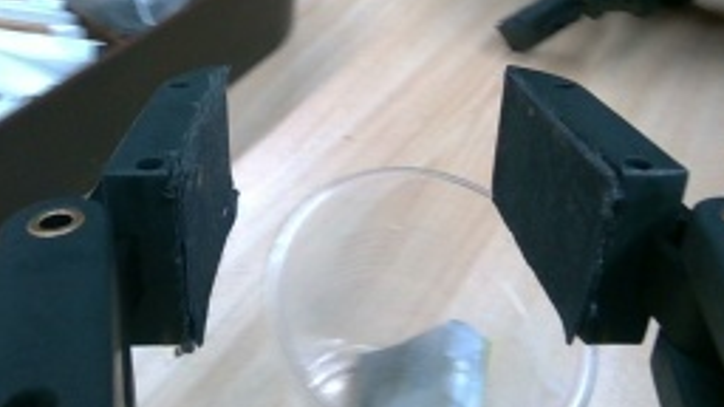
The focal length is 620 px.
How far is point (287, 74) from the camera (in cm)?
31.2
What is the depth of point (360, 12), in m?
0.354
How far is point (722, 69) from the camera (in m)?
0.354
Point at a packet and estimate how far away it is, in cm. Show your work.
Pixel: (417, 388)
Edges: (349, 391), (482, 391)
Apparent span = 482 − 349 = 133 px
Real span ≈ 4.6 cm
Distance = focal length × real span / apparent span = 620 × 4.6 / 133 = 21.4 cm
